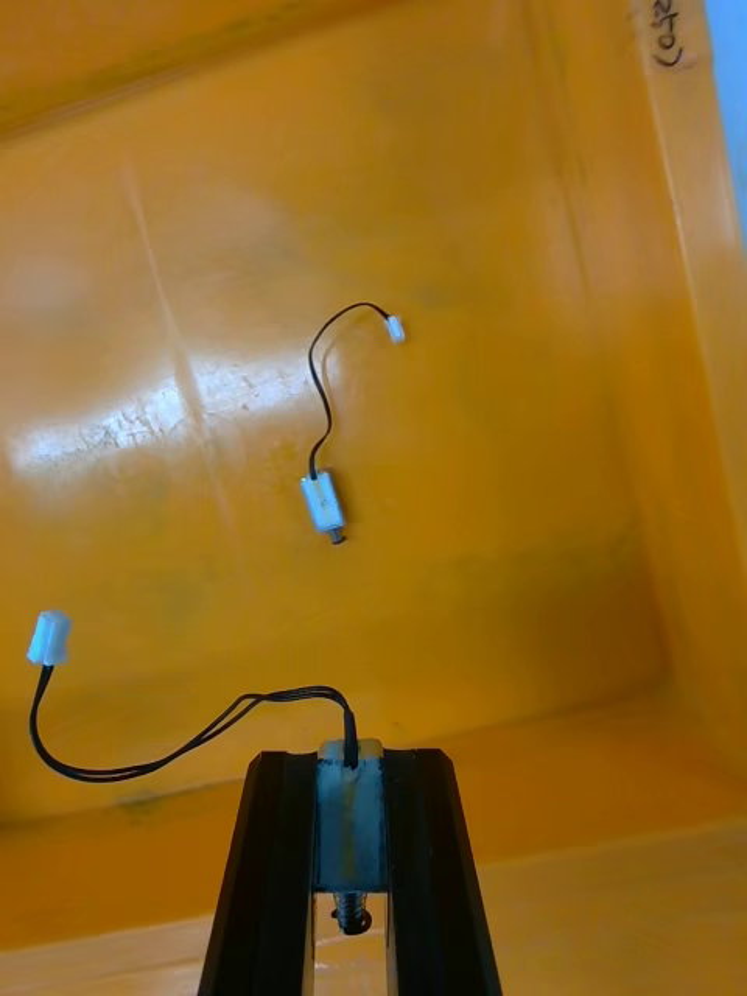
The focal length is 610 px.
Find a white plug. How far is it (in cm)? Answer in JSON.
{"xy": [47, 638], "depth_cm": 25.2}
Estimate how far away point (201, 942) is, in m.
0.194
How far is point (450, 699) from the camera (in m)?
0.243
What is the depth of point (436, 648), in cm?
24.0
